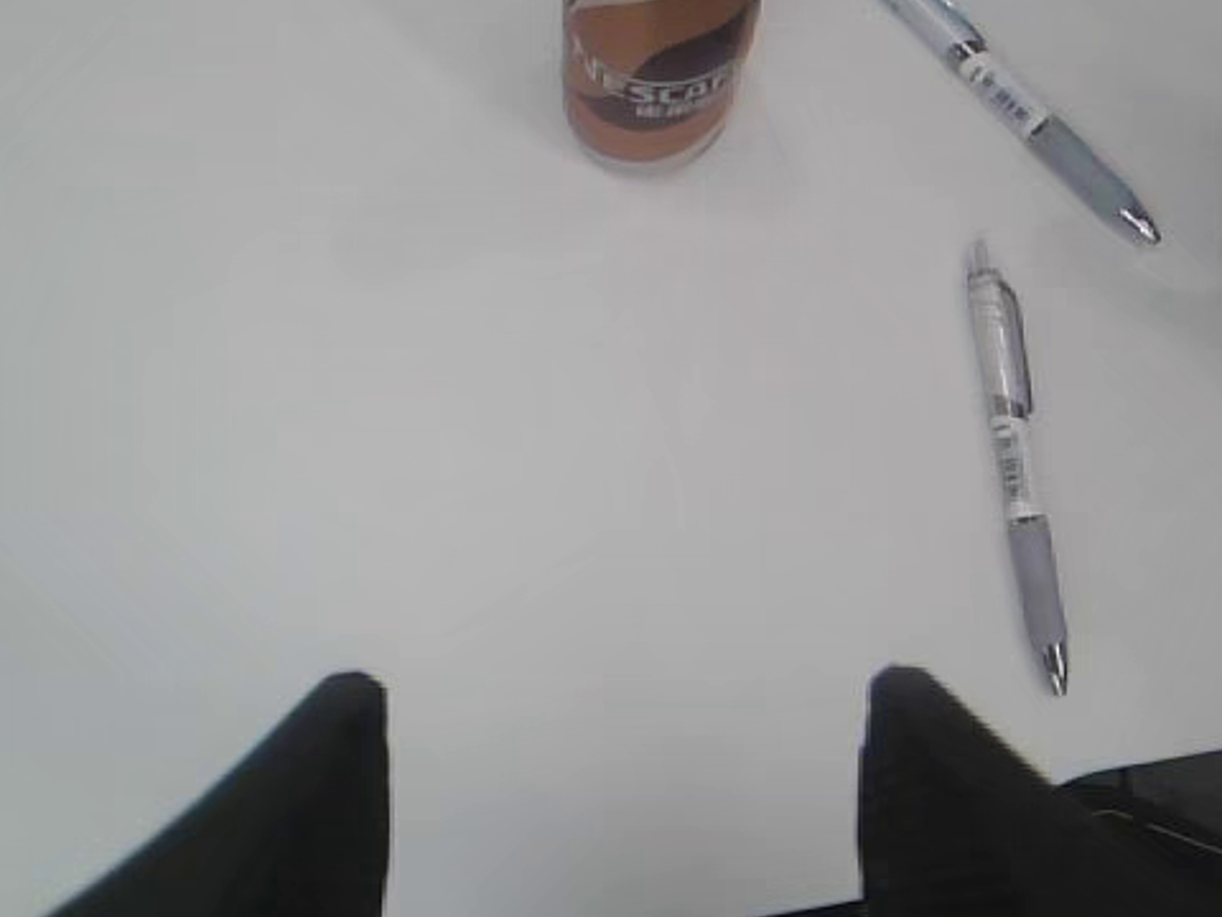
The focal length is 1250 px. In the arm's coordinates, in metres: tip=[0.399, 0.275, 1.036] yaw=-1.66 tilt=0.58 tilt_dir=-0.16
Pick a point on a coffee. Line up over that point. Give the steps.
Coffee: pixel (663, 14)
Spot straight below the gripper: (574, 717)
Error right in the image: about 0.020 m
Error up in the image: about 0.185 m
Image right, in the arm's axes = (cos(yaw), sin(yaw)) = (cos(-1.66), sin(-1.66)) = (-0.089, -0.996)
Image up, in the arm's axes = (-sin(yaw), cos(yaw)) = (0.996, -0.089)
Move = error right * image right + error up * image up = 0.020 * (-0.089, -0.996) + 0.185 * (0.996, -0.089) = (0.182, -0.036) m
Goal = tip + move = (0.399, 0.275) + (0.182, -0.036) = (0.581, 0.239) m
Length of the move = sqrt(0.182^2 + (-0.036)^2) = 0.186 m
Already lined up (within 0.02 m)? 0.186 >= 0.02, so no
